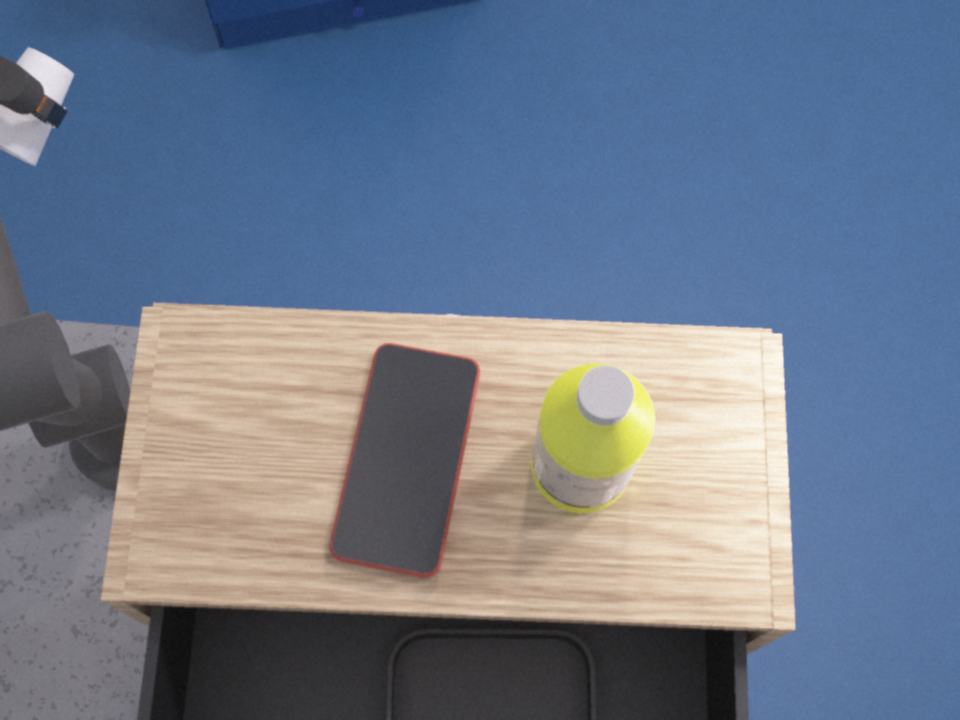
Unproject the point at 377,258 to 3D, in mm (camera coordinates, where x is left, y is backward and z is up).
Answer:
(205, -2464, 203)

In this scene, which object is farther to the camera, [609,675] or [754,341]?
[609,675]

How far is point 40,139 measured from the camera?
1390 mm

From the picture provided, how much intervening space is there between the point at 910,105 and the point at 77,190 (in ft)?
5.707

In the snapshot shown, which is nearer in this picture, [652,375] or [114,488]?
[652,375]

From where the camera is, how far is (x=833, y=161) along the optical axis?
2.554 meters

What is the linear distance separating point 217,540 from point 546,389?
23.4 centimetres

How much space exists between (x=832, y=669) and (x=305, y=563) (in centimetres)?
166.4

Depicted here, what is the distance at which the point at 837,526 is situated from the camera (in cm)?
229.4

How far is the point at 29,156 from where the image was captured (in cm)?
138.3

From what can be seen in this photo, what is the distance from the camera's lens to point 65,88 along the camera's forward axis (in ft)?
4.598

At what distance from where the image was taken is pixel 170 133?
2552 millimetres

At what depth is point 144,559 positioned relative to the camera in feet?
2.548

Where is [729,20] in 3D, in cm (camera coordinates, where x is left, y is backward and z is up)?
(-54.0, -266.7, 73.4)

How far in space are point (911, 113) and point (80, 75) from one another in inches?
68.94

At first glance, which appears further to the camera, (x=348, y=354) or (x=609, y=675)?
(x=609, y=675)

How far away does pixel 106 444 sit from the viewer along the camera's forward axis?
1281mm

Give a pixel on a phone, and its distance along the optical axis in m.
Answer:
[405, 461], 0.792 m
